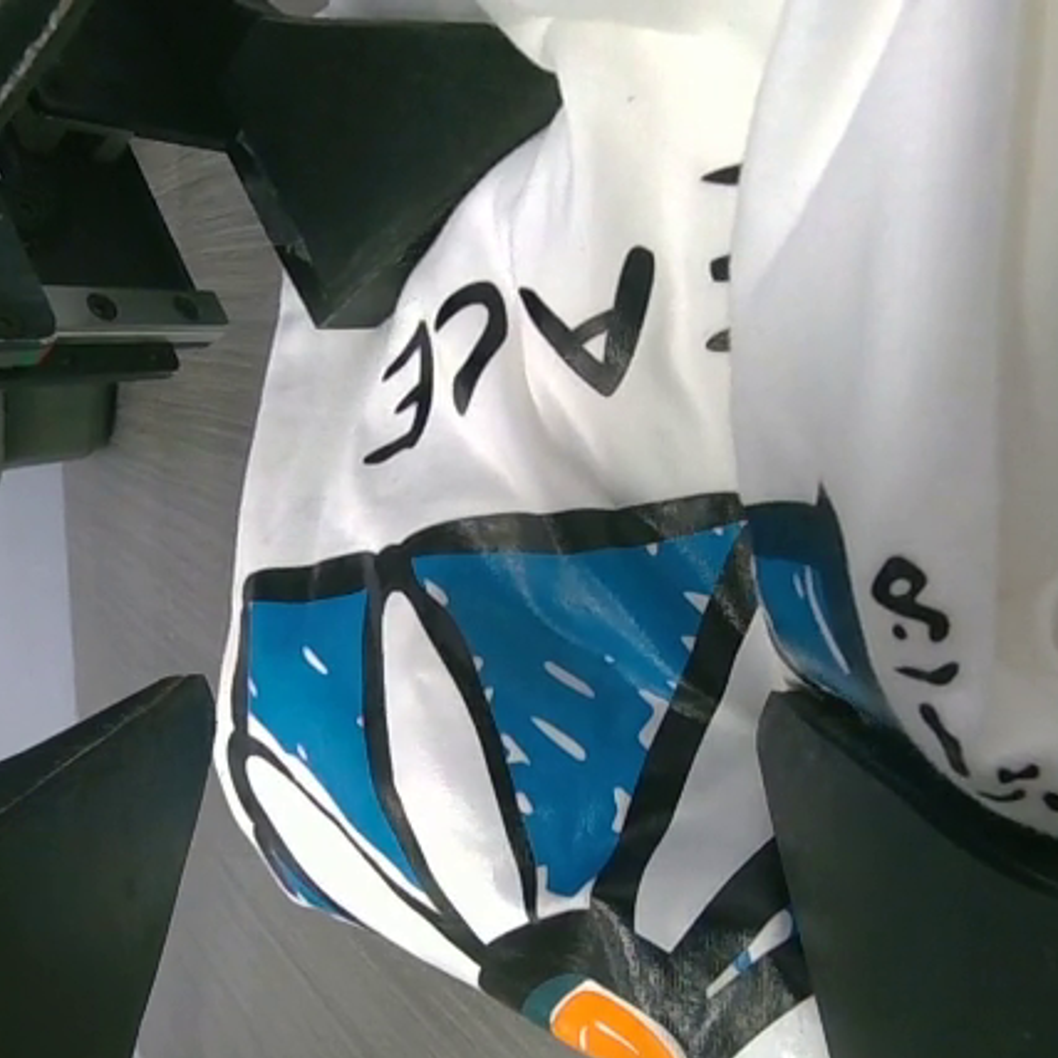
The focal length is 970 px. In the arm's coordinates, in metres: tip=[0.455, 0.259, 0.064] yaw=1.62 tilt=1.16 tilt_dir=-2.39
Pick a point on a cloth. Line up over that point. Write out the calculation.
Cloth: pixel (846, 365)
Going straight down, the gripper lands at: (529, 703)
Gap right in the image ≈ 0.068 m
Gap up in the image ≈ 0.045 m
Image right, in the arm's axes = (cos(yaw), sin(yaw)) = (cos(1.62), sin(1.62)) = (-0.049, 0.999)
Image up, in the arm's axes = (-sin(yaw), cos(yaw)) = (-0.999, -0.049)
Move = gap right * image right + gap up * image up = 0.068 * (-0.049, 0.999) + 0.045 * (-0.999, -0.049) = (-0.048, 0.066) m
Goal = tip + move = (0.455, 0.259) + (-0.048, 0.066) = (0.407, 0.325) m
Length of the move = sqrt((-0.048)^2 + 0.066^2) = 0.082 m
Lined up before moving (within 0.02 m)? 0.082 >= 0.02, so no
